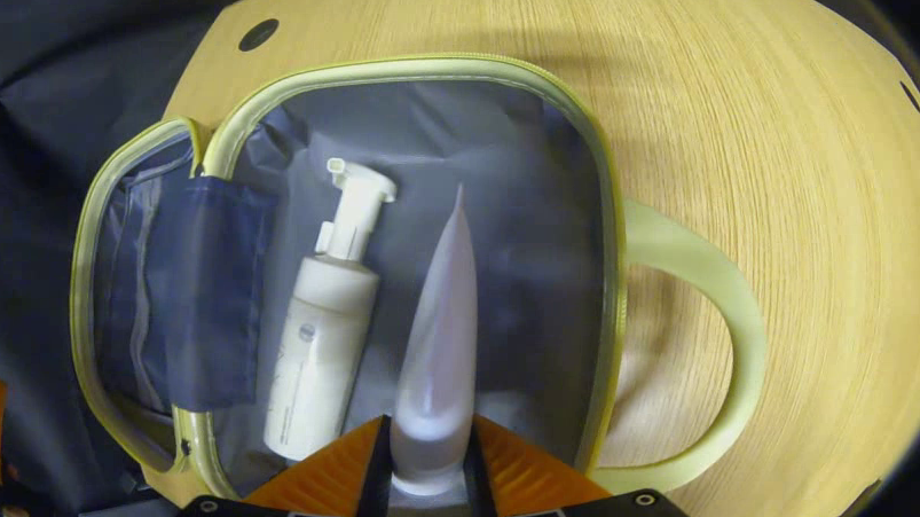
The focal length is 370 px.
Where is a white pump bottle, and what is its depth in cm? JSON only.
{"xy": [324, 344], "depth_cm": 18.6}
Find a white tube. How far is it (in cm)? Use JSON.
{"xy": [441, 333], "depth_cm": 11.3}
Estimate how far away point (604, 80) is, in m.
0.183
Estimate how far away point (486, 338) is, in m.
0.177
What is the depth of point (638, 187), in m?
0.175
